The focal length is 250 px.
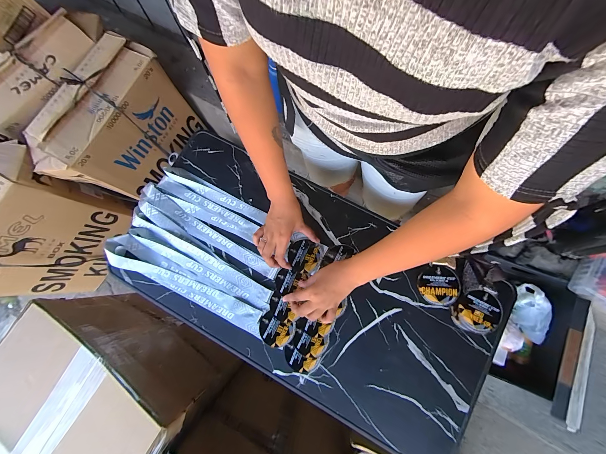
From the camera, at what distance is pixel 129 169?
97.9 centimetres

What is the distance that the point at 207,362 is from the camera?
67.3cm

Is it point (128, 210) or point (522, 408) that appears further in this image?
point (128, 210)

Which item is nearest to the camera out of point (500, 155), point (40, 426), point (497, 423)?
point (500, 155)

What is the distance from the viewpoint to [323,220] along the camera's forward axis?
0.563 metres

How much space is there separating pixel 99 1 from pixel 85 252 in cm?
114.6

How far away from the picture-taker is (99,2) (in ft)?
3.832

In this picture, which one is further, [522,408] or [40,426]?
[522,408]

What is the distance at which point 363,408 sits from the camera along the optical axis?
0.481 meters

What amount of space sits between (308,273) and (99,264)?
118.3cm

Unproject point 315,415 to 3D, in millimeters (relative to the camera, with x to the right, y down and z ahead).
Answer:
(36, 558, 752)

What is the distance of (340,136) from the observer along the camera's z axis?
0.351m

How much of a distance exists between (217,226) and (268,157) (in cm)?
23.5

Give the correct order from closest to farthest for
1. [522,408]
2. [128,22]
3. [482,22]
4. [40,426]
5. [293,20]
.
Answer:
1. [482,22]
2. [293,20]
3. [40,426]
4. [522,408]
5. [128,22]

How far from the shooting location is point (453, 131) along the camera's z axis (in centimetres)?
31.6

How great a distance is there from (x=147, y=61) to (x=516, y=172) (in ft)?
3.576

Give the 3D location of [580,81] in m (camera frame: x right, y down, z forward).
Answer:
(0.155, -0.081, 0.142)

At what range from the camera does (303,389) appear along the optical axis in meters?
0.496

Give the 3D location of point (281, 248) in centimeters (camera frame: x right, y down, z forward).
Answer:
(-4.2, 4.3, 49.9)

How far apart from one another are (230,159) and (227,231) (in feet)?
0.574

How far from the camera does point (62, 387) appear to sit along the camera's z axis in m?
0.472

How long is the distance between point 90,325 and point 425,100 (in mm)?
726

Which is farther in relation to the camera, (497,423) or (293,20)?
(497,423)
